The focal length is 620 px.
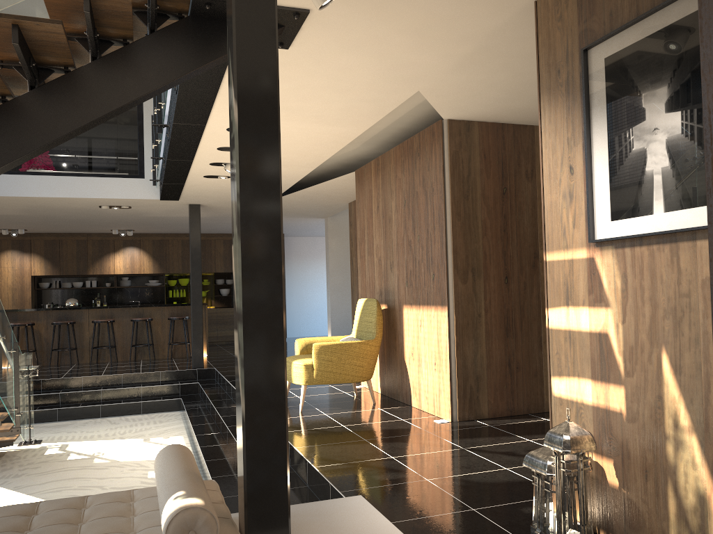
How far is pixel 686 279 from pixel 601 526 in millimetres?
1251

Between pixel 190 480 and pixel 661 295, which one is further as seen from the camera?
pixel 661 295

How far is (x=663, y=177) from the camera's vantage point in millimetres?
2463

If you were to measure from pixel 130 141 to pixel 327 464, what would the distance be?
28829mm

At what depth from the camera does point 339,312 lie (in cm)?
1247

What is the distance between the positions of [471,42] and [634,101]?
1467 mm

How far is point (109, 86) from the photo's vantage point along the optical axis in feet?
10.3

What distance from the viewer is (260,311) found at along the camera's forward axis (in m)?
2.41

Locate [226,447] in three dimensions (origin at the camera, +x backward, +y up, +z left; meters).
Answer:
(-6.23, -1.74, 1.31)

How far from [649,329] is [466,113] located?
324 cm

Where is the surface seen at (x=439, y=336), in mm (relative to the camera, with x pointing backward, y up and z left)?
(-5621, -560, -751)

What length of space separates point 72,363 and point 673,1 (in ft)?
37.1

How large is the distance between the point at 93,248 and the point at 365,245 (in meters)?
9.11

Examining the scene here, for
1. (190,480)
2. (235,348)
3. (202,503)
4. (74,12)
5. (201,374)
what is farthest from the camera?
(201,374)

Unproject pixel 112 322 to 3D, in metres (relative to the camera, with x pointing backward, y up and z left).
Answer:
(-11.20, -0.85, 4.43)

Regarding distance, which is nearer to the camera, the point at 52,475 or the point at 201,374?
the point at 52,475

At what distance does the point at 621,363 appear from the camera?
2.74 metres

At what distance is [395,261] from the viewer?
656 centimetres

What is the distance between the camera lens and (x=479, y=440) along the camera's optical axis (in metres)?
4.76

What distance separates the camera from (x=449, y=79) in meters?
4.47

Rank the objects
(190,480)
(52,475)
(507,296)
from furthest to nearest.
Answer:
(52,475) → (507,296) → (190,480)

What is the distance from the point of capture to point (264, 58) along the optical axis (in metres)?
2.44

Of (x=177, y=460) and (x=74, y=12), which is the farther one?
(x=74, y=12)
